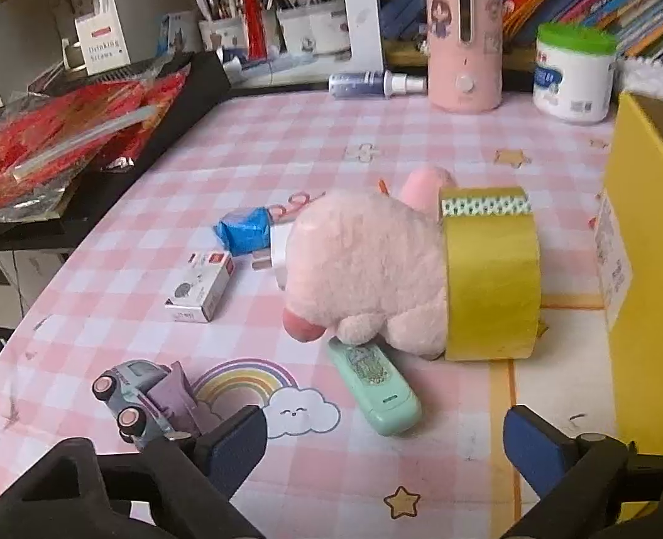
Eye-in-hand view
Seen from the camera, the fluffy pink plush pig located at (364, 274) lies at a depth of 8.7 inches.
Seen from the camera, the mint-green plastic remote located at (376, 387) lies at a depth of 8.7 inches.
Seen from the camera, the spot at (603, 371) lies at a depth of 8.8 inches.
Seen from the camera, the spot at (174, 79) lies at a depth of 21.2 inches.
